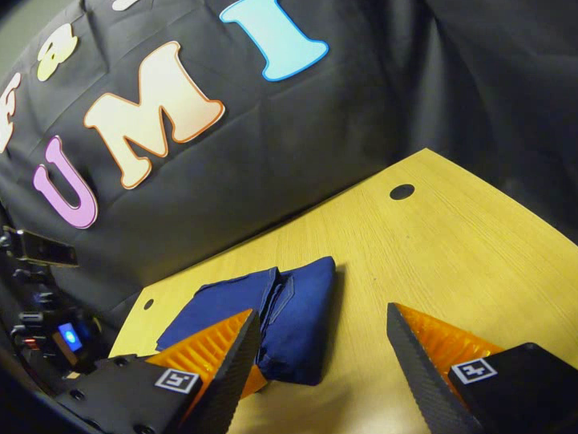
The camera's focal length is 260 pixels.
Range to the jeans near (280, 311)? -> The jeans near (280, 311) appears at a camera distance of 15.1 inches.
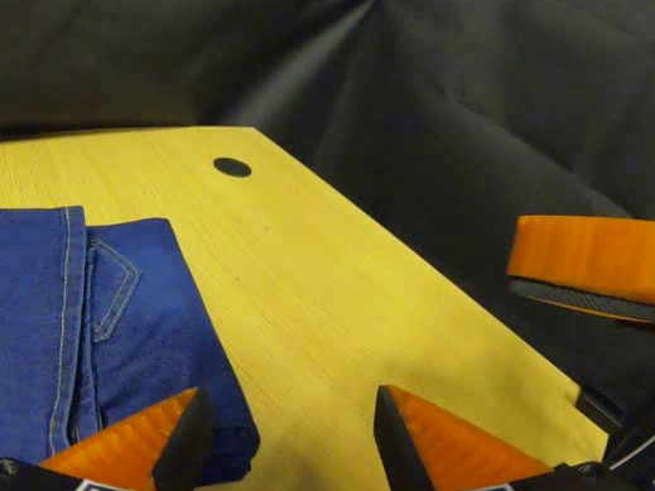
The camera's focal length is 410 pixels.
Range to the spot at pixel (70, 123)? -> The spot at pixel (70, 123) appears at a camera distance of 16.4 inches.
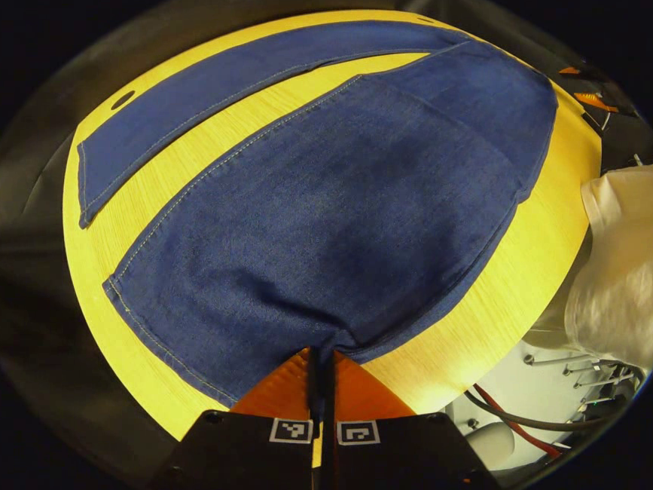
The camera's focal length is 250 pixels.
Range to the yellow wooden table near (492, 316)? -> The yellow wooden table near (492, 316) appears at a camera distance of 5.5 inches.
